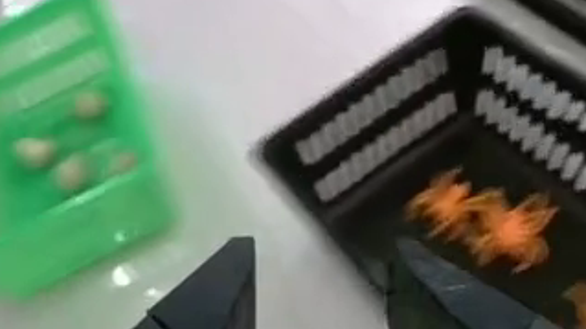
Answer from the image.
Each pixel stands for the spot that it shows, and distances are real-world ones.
**Question:** how far away is pixel (92, 197) from pixel (452, 234)
No need to be exact.
**Answer:** Around 15 cm, point to point.

**Question:** depth from camera for pixel (92, 197)
No need to be exact.
**Answer:** I'd estimate 24 cm.

**Question:** how about pixel (452, 234), is it farther than 40 cm from the camera
Answer yes or no.
**Answer:** No

**Question:** Going by depth from the camera, is pixel (476, 267) the nearer one relative to pixel (416, 8)? Answer yes or no.
**Answer:** Yes

**Question:** How far is pixel (480, 149) from where the picture was taken? No need to be exact.
**Answer:** Somewhere near 27 cm.

**Question:** From this vantage point, how far off is pixel (581, 140)? No need to be exact.
**Answer:** It's roughly 23 cm from the lens.

**Question:** What depth would a depth sensor at the camera report for pixel (537, 239)? No need to be exact.
**Answer:** Around 24 cm.

**Question:** Pixel (476, 267) from pixel (480, 149), distance? No need to be exact.
**Answer:** Around 6 cm, point to point.

